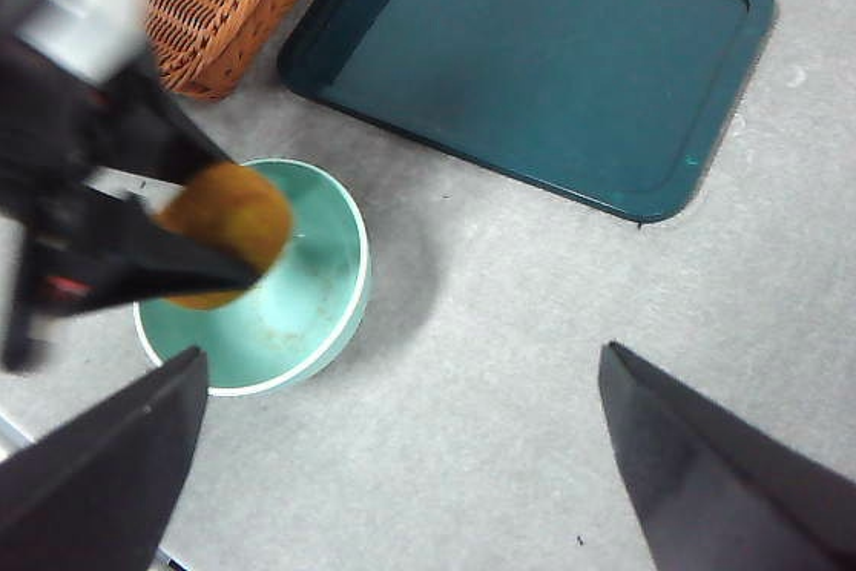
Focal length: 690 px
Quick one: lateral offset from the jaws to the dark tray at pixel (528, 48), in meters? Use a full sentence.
The left/right displacement of the dark tray at pixel (528, 48) relative to the tool tip is 0.075 m right.
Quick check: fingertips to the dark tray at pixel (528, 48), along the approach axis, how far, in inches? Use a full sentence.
To be level with the dark tray at pixel (528, 48), the gripper must still advance 12.4 in.
